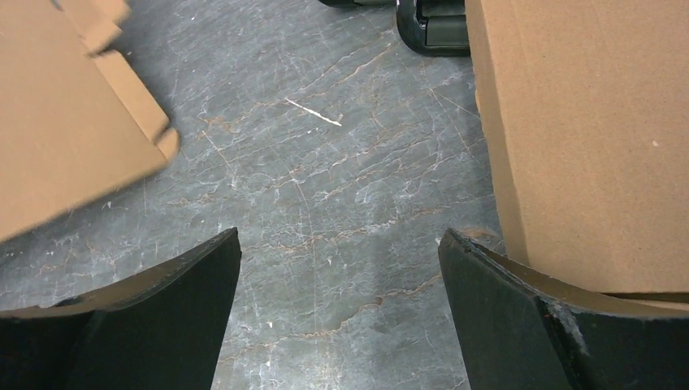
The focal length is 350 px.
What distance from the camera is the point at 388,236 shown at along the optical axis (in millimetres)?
231

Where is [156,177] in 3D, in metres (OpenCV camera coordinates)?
(-0.177, -0.018, 0.331)

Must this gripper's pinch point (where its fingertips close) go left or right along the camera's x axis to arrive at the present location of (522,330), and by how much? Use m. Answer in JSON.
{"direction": "right", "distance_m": 0.043}

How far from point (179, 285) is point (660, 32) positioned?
0.20 m

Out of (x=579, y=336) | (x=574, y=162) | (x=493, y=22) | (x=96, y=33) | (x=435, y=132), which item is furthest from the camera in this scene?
(x=96, y=33)

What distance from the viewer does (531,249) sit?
0.12 m

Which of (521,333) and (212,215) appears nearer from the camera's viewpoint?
(521,333)

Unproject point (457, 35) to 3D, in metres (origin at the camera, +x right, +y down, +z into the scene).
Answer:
(0.085, -0.118, 0.257)

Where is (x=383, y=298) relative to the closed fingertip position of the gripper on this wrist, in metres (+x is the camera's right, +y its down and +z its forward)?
(0.027, 0.046, 0.066)

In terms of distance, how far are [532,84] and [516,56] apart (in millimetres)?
17

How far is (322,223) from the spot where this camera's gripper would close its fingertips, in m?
0.10

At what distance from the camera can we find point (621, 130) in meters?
0.13

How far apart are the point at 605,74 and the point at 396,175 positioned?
13.1 cm

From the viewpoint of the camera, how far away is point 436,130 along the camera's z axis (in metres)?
0.25

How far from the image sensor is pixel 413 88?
27.4 cm

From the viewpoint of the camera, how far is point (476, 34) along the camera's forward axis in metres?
0.18

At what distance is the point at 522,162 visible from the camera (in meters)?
0.14

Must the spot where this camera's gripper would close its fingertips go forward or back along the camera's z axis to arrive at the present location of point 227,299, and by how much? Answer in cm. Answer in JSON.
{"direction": "back", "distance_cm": 1.9}

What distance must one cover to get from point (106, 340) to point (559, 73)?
0.576ft

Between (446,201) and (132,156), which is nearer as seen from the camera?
(446,201)

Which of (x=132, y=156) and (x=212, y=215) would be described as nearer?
(x=212, y=215)

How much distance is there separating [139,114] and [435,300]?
12.97 inches

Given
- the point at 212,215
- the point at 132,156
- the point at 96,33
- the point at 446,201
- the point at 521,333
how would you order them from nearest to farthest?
the point at 521,333 → the point at 446,201 → the point at 212,215 → the point at 132,156 → the point at 96,33

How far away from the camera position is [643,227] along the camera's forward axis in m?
0.12

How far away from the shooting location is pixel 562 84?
0.471 ft

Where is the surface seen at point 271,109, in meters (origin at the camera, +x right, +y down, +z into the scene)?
(-0.064, -0.078, 0.316)

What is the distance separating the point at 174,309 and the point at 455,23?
0.26 m
